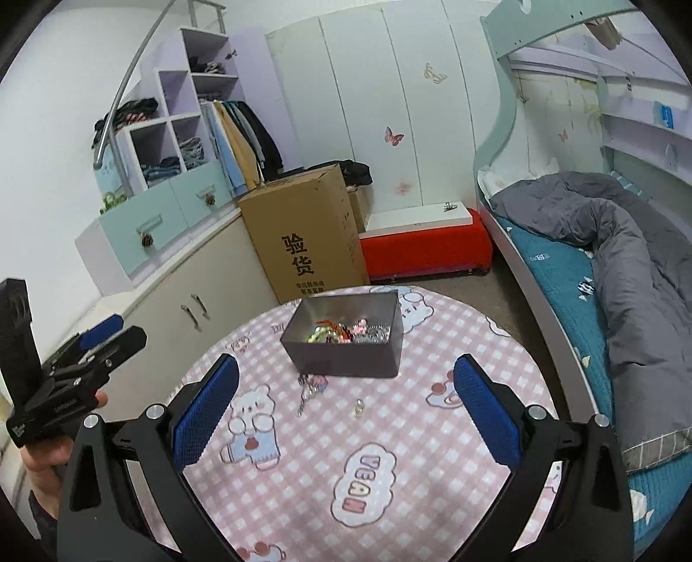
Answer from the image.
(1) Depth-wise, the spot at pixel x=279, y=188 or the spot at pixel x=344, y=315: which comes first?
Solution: the spot at pixel x=344, y=315
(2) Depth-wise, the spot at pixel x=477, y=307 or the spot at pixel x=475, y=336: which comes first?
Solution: the spot at pixel x=475, y=336
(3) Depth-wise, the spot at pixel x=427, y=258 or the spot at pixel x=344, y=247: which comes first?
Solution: the spot at pixel x=344, y=247
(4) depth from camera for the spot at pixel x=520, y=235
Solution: 1013 mm
